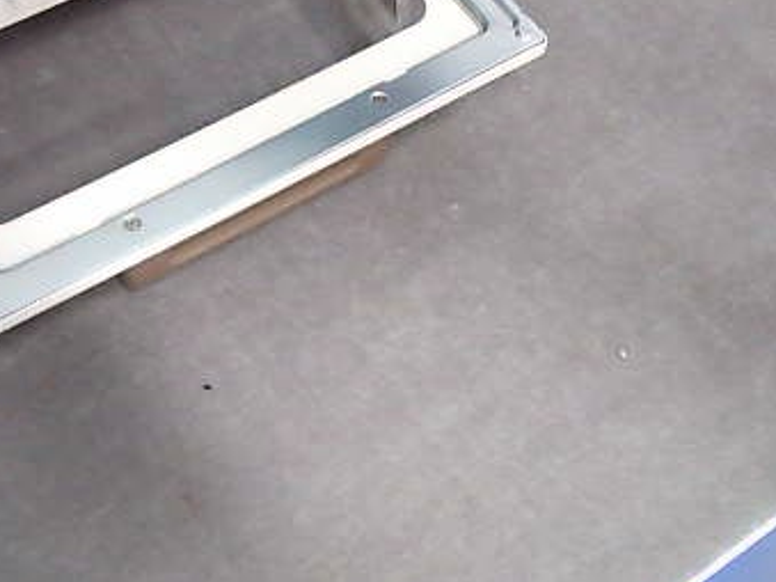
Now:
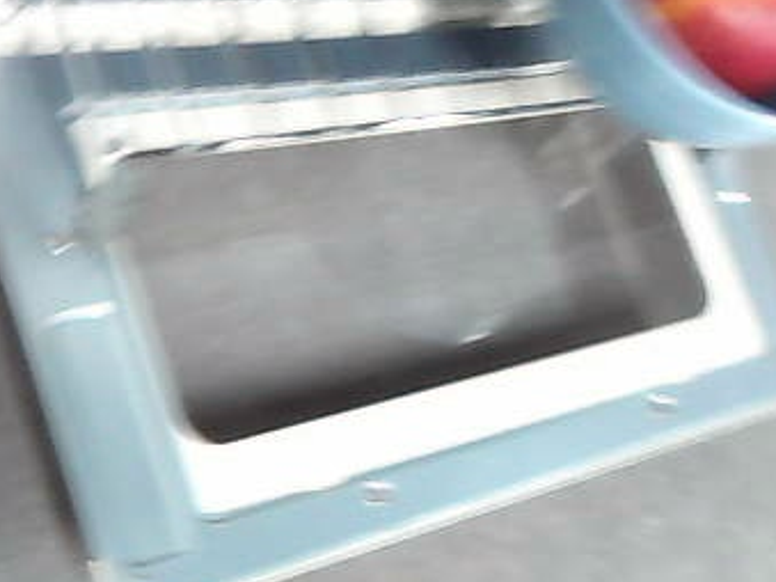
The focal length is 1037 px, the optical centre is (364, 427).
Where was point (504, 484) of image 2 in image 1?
[245, 190]
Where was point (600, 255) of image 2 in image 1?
[366, 23]
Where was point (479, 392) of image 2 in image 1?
[214, 134]
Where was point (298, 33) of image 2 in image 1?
out of view
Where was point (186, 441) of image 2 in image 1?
out of view
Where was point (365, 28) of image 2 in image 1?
out of view
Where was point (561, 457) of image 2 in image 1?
[295, 159]
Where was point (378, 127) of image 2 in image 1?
out of view
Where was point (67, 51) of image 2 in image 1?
out of view
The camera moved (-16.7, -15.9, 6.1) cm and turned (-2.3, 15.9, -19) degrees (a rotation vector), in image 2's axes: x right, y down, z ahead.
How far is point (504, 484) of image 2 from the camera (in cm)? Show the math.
Match in image 1: (245, 190)
Lens distortion: small
Without the rotation = (245, 190) rotated by (2.3, -15.9, 19) degrees = (39, 52)
Shift in x = 39 − 504 = -465 px
Pixels from centre = 39 − 364 = -325 px
Depth = (focal length × move right − pixels from centre × move ahead) / shift = (1037 × (-16.7) − (-325) × 6.1) / (-465) = (-17317.9 − (-1982.5)) / (-465) = -15335.4 / (-465) = 33.0 cm
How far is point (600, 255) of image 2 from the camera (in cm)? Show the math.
Match in image 1: (366, 23)
Lens distortion: small
Without the rotation = (366, 23) rotated by (2.3, -15.9, 19) degrees = (221, -59)
Shift in x = 221 − 600 = -379 px
Pixels from centre = 221 − 364 = -143 px
Depth = (focal length × move right − pixels from centre × move ahead) / shift = (1037 × (-16.7) − (-143) × 6.1) / (-379) = (-17317.9 − (-872.3)) / (-379) = -16445.6 / (-379) = 43.4 cm
